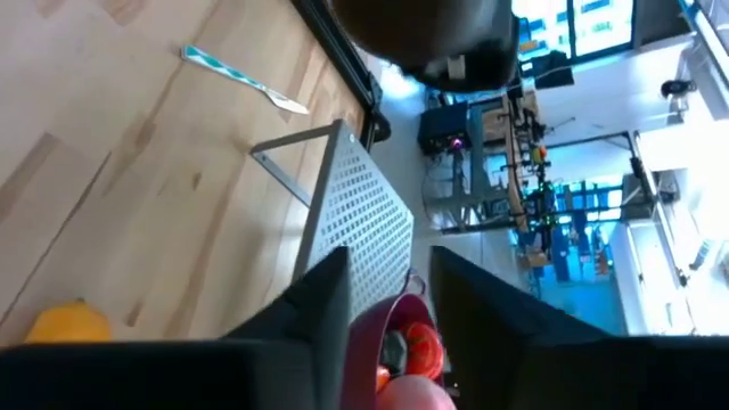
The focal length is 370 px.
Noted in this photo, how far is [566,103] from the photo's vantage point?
453.7cm

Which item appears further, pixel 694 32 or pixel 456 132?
pixel 694 32

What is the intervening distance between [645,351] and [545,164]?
417.0 cm

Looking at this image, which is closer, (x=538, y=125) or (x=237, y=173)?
(x=237, y=173)

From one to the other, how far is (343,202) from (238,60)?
242 mm

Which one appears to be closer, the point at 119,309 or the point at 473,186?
the point at 119,309

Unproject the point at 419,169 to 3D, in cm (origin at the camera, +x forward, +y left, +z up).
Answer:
(364.3, -56.0, 33.0)

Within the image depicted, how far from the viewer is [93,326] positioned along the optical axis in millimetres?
254

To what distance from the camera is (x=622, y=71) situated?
428.0cm

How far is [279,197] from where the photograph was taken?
0.507 meters

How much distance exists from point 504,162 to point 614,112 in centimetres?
180.7

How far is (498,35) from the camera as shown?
0.177 metres

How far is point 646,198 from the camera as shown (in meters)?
4.150

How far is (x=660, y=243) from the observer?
4.132 meters

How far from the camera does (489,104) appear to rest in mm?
3992

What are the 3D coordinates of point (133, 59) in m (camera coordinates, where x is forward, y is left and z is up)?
(0.349, 0.217, 0.136)

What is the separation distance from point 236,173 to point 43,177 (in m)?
0.191

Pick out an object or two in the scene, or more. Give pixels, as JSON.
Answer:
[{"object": "bowl", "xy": [392, 330]}]
